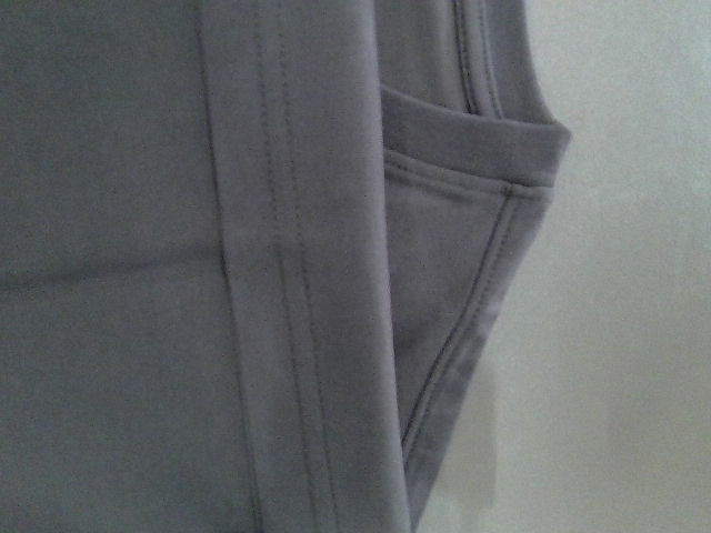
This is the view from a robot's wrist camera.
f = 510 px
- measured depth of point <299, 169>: 0.139 m
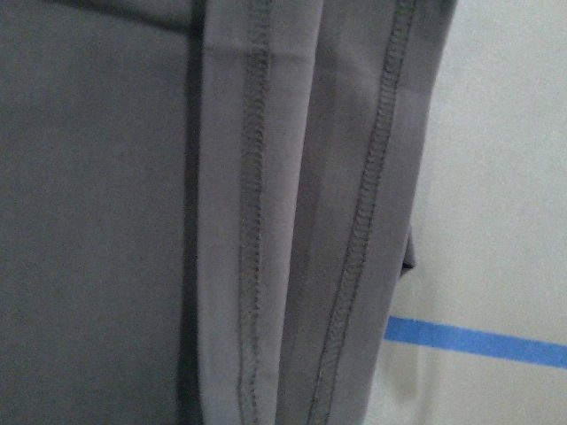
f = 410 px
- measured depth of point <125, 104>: 0.141 m
